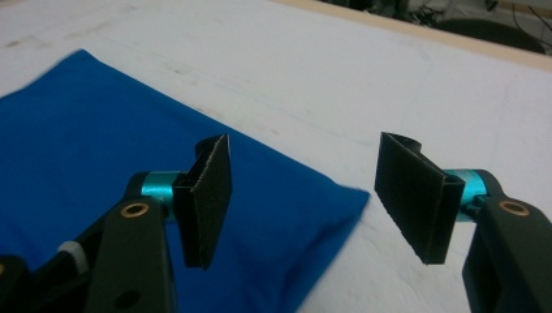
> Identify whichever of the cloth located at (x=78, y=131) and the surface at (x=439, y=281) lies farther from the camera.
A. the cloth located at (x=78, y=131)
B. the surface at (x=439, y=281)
A
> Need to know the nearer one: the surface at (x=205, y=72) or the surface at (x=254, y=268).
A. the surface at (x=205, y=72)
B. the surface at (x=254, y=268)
B
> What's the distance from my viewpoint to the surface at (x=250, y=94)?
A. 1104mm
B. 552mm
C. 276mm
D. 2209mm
C
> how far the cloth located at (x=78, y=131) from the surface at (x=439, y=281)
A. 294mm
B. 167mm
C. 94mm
A
